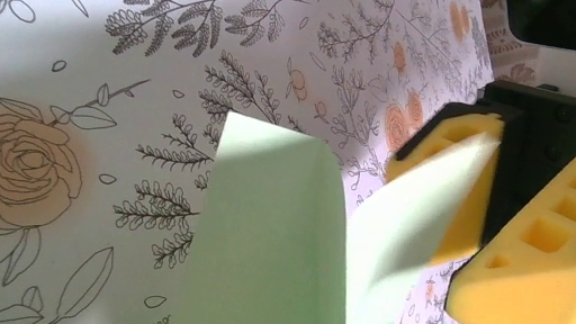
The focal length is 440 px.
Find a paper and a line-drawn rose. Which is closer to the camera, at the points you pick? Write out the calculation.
Paper: at (266, 297), depth ≈ 14.1 cm
Line-drawn rose: at (25, 168), depth ≈ 10.0 cm
Comparison: 10.0 < 14.1
Answer: line-drawn rose
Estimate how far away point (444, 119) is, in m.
0.16
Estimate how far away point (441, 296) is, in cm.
33.2
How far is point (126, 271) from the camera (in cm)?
11.9
